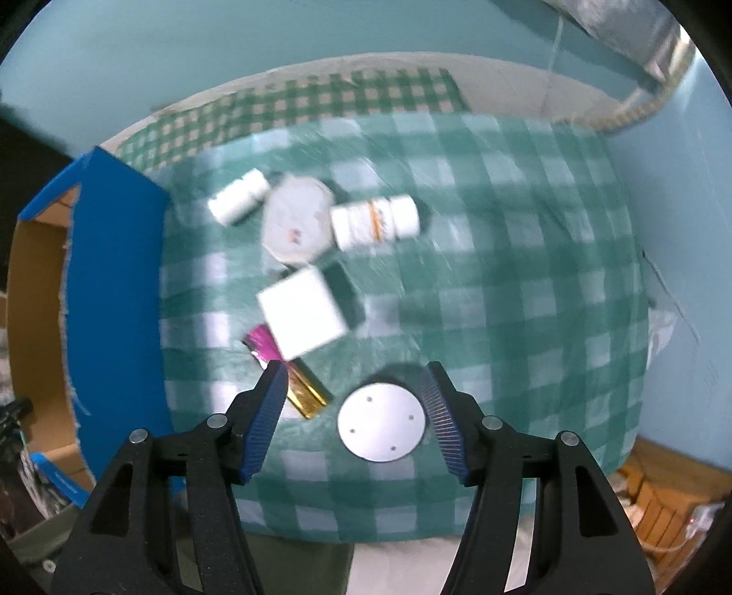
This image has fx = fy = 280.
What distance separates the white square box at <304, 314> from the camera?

approximately 18.3 cm

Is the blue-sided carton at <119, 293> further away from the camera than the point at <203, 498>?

yes

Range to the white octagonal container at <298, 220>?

approximately 19.6 cm

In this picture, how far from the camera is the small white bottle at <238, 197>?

approximately 19.8 cm

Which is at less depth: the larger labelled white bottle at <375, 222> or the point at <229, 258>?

the larger labelled white bottle at <375, 222>

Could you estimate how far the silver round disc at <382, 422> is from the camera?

approximately 17.0 cm

